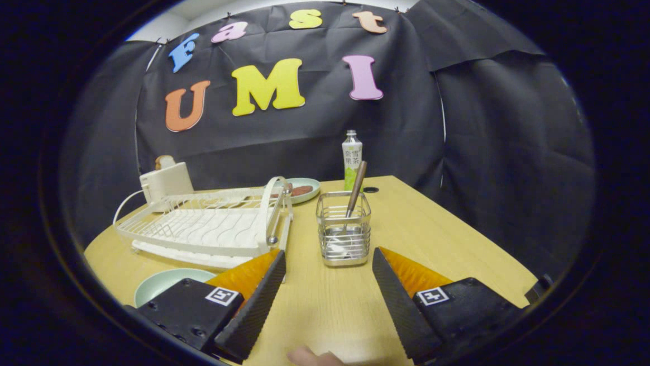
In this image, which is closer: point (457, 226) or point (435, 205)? Point (457, 226)
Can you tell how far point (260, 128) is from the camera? 71.6cm
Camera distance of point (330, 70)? 66.0cm
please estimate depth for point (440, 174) 80.3cm
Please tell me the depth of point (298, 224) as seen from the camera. 38.8cm
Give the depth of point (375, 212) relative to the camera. 40.7cm
